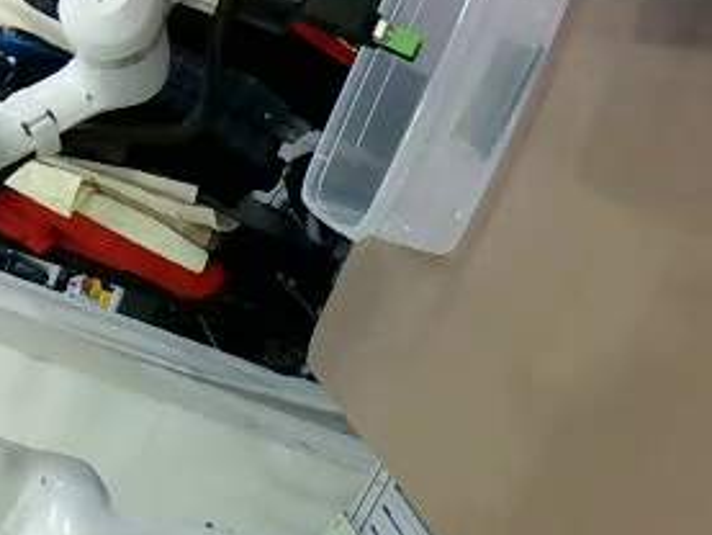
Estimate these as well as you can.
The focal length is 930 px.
- Would you say the spot at (289, 500) is behind the spot at (638, 232), depth-wise, from the camera's view? Format: JSON
- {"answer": true}
- Would you say the spot at (16, 482) is behind the spot at (129, 315), depth-wise, from the camera's view? Format: JSON
- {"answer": false}
- Would you say the spot at (499, 523) is behind the spot at (140, 168), depth-wise, from the camera's view? Format: JSON
- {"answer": false}
- Tell me how far it is between the spot at (16, 482) and the spot at (129, 315). [m] Format: JSON
- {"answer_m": 1.741}
- What distance is there between the spot at (140, 168) and the spot at (404, 456)? [m] Format: JSON
- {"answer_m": 1.389}
- Can you tell if the spot at (404, 456) is more than 0.5 metres away from the camera? Format: JSON
- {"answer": true}
- distance the spot at (289, 500) and the spot at (638, 232)
[m] Format: JSON
- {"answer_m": 1.624}
